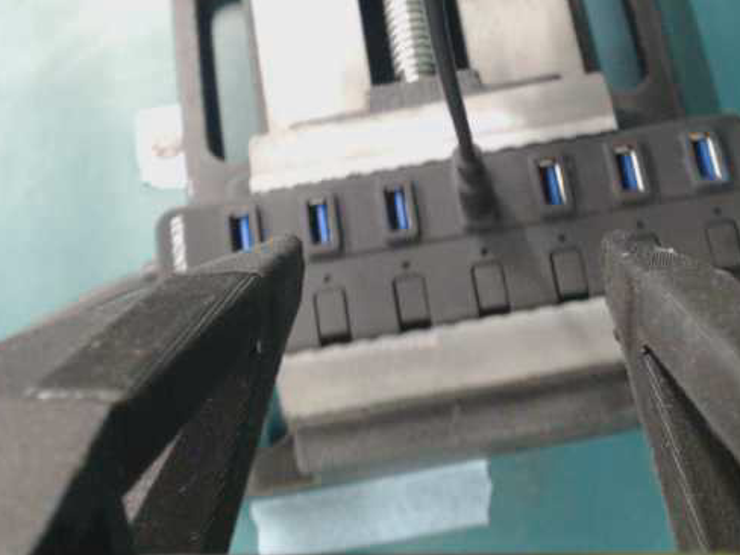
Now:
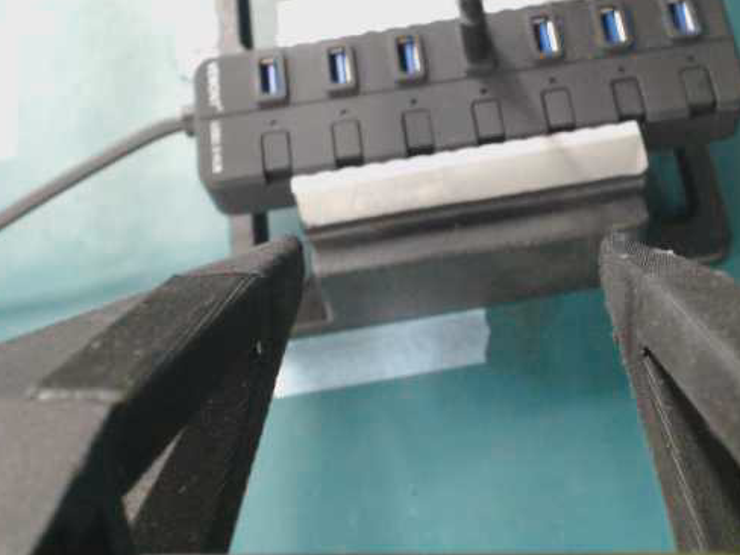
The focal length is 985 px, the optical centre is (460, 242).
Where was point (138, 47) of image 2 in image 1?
[95, 147]
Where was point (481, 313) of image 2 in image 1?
[482, 465]
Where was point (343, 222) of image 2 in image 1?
[330, 411]
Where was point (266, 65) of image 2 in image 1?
[237, 220]
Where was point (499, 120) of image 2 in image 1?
[503, 287]
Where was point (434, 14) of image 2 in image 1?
[427, 152]
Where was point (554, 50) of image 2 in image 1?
[563, 201]
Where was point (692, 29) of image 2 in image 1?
[719, 175]
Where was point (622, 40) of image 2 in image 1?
[640, 187]
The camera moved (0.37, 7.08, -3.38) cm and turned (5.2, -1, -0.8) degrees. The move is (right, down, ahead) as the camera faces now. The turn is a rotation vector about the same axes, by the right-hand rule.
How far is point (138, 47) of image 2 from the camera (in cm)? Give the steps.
In image 1: (95, 147)
Lens distortion: small
Without the rotation = (95, 147) rotated by (-5.2, 1, 0.8) degrees = (117, 232)
Parallax in y = 232 − 47 = 185 px
Pixels from centre = 232 − 242 = -10 px
Depth = (focal length × move down − pixels from centre × move ahead) ÷ parallax = (985 × 7.08 − (-10) × (-3.38)) ÷ 185 = (6973.8 − 33.8) ÷ 185 = 6940 ÷ 185 = 37.5 cm
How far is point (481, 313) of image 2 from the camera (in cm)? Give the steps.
In image 1: (482, 465)
Lens distortion: small
Without the rotation = (482, 465) rotated by (-5.2, 1, 0.8) degrees = (496, 562)
Parallax in y = 562 − 313 = 249 px
Pixels from centre = 562 − 242 = 320 px
Depth = (focal length × move down − pixels from centre × move ahead) ÷ parallax = (985 × 7.08 − 320 × (-3.38)) ÷ 249 = (6973.8 − (-1081.6)) ÷ 249 = 8055.4 ÷ 249 = 32.4 cm
